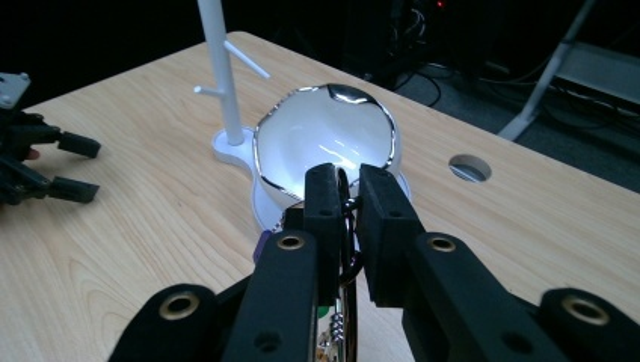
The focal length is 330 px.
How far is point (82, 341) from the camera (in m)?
0.26
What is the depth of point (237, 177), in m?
0.39
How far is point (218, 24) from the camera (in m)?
0.31
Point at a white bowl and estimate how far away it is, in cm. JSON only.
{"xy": [328, 124], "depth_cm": 35.9}
